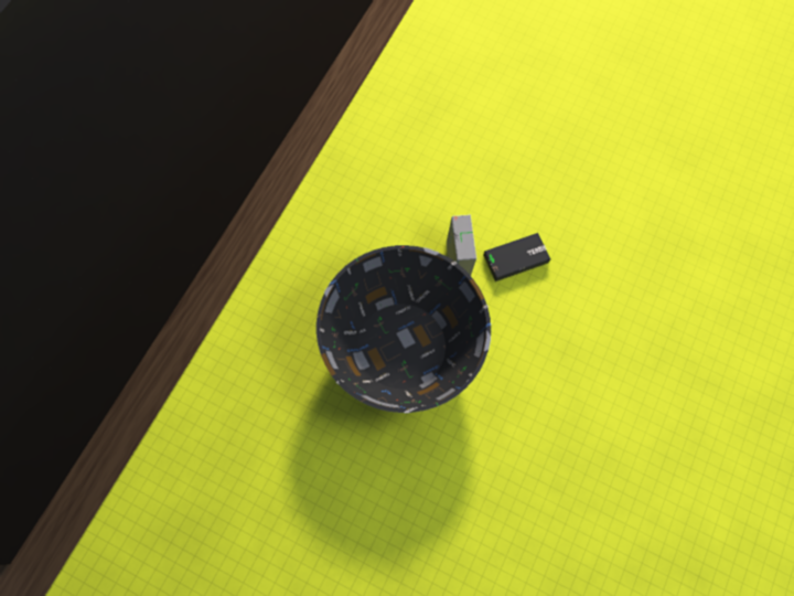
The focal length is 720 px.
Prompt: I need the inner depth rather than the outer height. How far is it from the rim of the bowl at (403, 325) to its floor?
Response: 7 centimeters

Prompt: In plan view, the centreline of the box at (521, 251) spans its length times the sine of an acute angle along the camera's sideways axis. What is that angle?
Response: 65°

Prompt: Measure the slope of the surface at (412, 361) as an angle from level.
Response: 0°

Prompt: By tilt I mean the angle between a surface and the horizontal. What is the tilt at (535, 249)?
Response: 0°

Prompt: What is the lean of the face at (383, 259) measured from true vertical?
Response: 19°

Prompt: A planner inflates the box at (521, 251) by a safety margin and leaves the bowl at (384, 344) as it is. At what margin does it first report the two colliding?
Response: 6 centimeters

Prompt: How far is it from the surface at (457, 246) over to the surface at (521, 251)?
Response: 9 centimeters

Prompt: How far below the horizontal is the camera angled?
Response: 70°

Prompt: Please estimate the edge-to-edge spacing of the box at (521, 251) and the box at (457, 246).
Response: 2 centimeters

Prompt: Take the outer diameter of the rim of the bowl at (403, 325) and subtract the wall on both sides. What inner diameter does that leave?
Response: 16 centimeters

